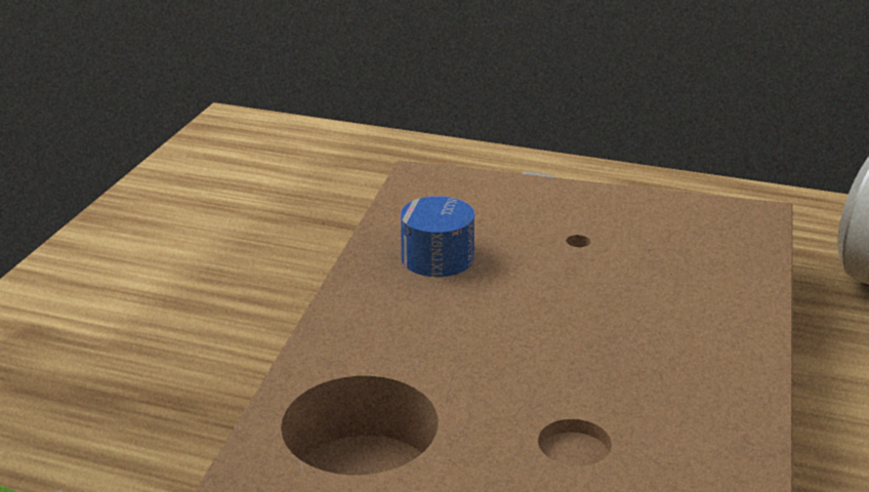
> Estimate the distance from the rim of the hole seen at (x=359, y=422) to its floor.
roughly 21 millimetres
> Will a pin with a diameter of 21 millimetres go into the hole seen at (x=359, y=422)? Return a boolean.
true
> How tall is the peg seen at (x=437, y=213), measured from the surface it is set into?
roughly 16 millimetres
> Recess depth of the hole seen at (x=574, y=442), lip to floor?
roughly 4 millimetres
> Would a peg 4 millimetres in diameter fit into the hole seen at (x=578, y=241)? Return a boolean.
true
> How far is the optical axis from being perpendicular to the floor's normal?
roughly 31°
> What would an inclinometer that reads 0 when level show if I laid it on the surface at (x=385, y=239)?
roughly 0°
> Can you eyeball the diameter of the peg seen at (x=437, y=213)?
roughly 23 millimetres
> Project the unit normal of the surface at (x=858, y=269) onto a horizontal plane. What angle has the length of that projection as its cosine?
roughly 30°
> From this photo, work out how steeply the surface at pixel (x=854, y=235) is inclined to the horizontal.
roughly 88°
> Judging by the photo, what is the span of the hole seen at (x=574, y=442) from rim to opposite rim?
roughly 19 millimetres
